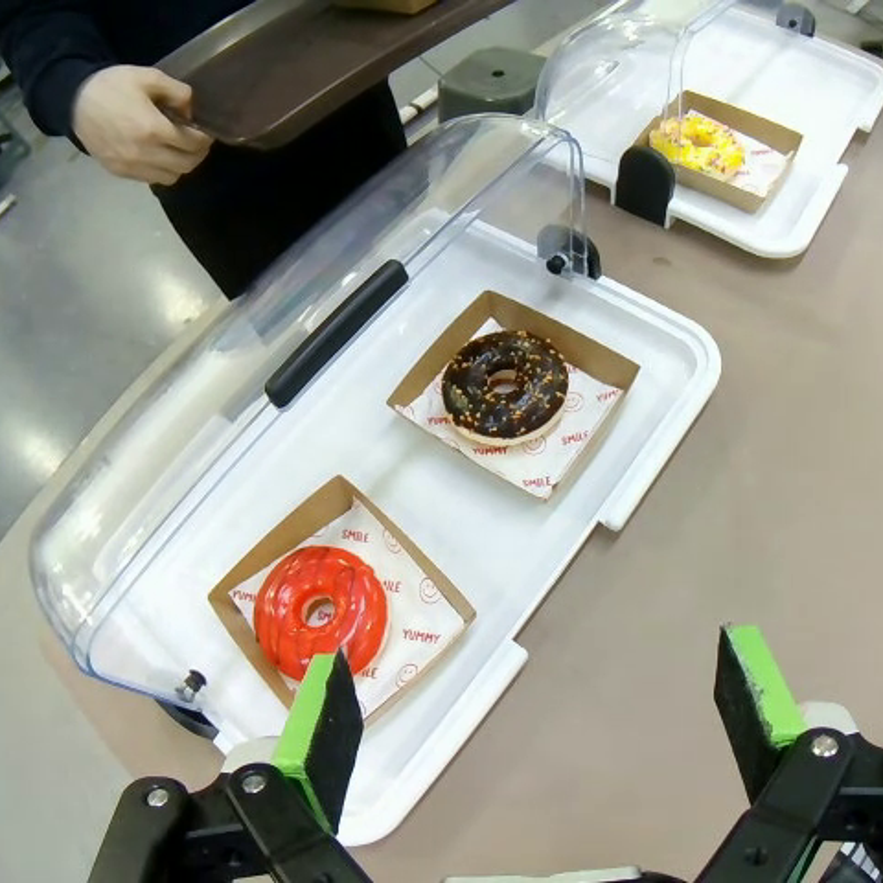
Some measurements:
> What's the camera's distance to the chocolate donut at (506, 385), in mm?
About 484 mm from the camera.
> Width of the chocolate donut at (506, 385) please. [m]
Maybe 0.091 m.
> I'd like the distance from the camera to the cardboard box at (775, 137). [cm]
Approximately 61.5 cm.
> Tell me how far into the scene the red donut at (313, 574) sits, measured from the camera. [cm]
Roughly 42.2 cm from the viewpoint.
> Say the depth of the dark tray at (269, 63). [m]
I'd estimate 0.479 m.
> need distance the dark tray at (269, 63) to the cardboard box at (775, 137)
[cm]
About 50.5 cm.
